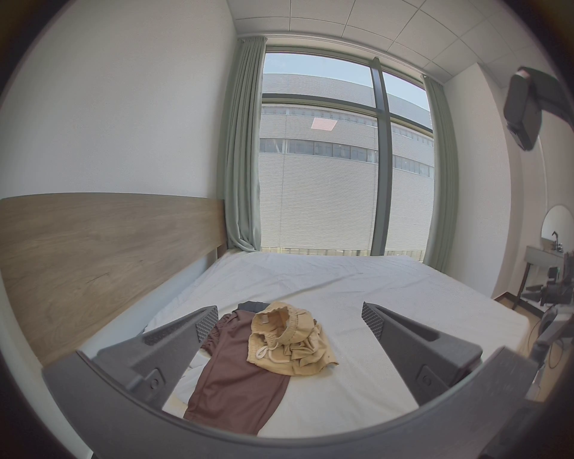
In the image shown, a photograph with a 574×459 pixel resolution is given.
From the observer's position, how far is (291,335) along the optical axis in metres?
0.376

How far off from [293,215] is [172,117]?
1.260m

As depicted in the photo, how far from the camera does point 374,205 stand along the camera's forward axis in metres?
1.580

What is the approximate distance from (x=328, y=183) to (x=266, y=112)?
3.363 ft

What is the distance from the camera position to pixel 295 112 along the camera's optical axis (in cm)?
143.4

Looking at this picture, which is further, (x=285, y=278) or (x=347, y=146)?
(x=347, y=146)

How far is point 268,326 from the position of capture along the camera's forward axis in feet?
1.642

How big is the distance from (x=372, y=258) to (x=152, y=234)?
1.736m

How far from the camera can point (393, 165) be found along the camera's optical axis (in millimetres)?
1440

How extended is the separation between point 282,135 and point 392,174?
1225mm

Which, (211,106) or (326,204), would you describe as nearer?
(211,106)

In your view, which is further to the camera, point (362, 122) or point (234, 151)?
point (362, 122)

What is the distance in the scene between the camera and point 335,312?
0.632 metres

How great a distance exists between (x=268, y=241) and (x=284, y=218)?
0.291m

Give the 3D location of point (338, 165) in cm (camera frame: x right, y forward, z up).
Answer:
(54.6, 150.2, 67.3)

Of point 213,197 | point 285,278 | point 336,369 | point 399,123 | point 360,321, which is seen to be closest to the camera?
point 336,369

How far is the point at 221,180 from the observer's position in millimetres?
1280

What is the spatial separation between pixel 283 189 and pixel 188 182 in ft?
2.909

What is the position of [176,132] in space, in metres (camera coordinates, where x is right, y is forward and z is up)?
(-0.621, 0.673, 0.552)

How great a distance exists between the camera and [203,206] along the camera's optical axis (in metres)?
0.992

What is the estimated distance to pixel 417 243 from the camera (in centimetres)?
155.6

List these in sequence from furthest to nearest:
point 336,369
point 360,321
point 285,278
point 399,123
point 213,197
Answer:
point 399,123
point 213,197
point 285,278
point 360,321
point 336,369

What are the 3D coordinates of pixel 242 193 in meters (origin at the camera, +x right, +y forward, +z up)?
(-0.385, 1.326, 0.322)
